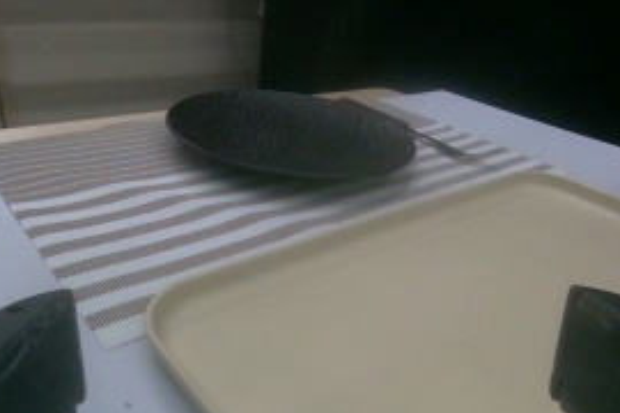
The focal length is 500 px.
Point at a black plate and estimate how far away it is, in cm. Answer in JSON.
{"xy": [279, 131], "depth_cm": 45.0}
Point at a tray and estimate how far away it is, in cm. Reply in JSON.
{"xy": [357, 349], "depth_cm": 22.8}
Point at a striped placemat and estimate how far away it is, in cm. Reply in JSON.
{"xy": [136, 214], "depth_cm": 31.7}
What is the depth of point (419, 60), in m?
1.18
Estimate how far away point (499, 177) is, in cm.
43.6
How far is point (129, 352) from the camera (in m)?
0.22
